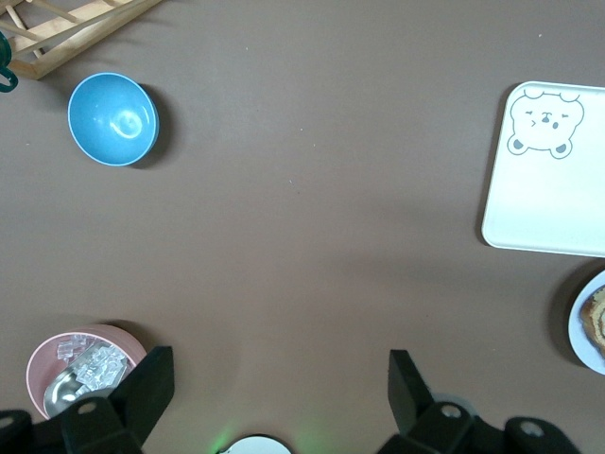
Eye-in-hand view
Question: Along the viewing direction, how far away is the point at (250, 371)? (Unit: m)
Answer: 0.686 meters.

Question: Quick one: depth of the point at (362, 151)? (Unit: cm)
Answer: 59.7 centimeters.

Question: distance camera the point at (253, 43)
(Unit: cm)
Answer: 56.7 centimeters.

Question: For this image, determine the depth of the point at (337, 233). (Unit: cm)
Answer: 62.7 centimeters.

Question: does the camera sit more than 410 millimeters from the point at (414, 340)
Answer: Yes.

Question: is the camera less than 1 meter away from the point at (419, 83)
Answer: Yes.

